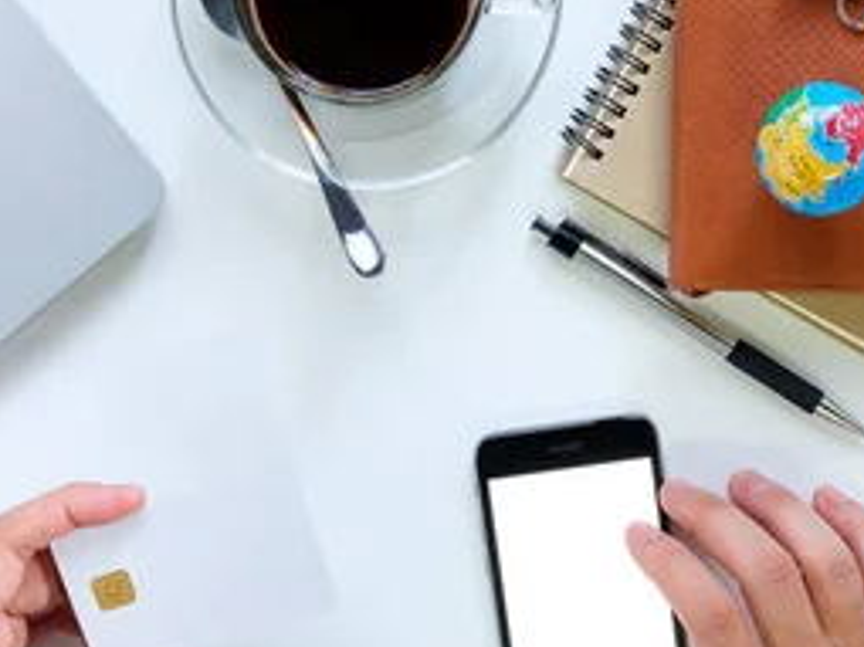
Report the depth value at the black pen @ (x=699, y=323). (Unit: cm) ~81.4 centimetres
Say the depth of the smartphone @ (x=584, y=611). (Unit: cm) ~82.1 centimetres
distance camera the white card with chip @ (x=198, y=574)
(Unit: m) ~0.786 metres
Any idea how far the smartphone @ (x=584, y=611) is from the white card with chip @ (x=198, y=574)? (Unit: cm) ~14.1 centimetres
